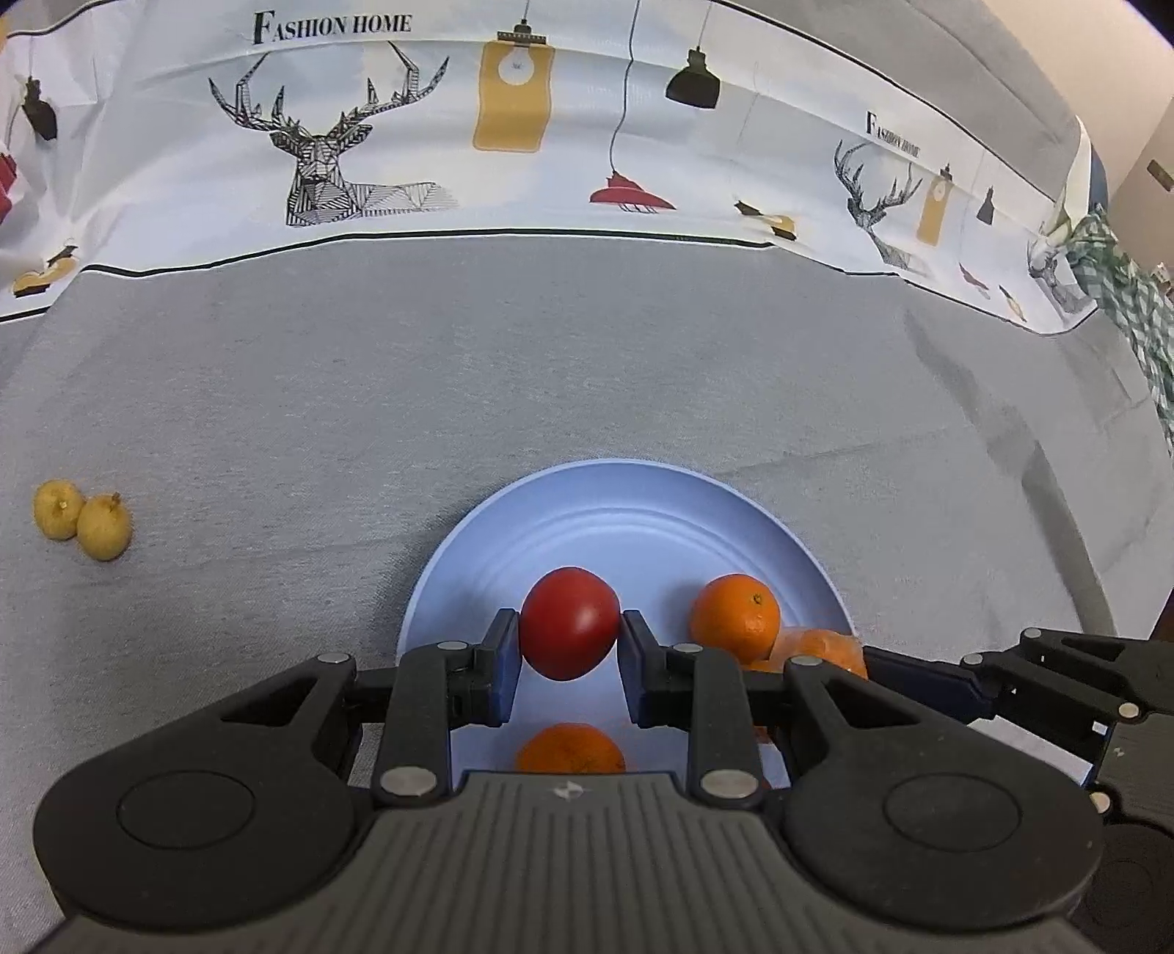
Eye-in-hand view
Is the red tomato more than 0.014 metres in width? Yes
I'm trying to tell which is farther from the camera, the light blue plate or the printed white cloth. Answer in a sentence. Of the light blue plate and the printed white cloth, the one with the larger depth is the printed white cloth.
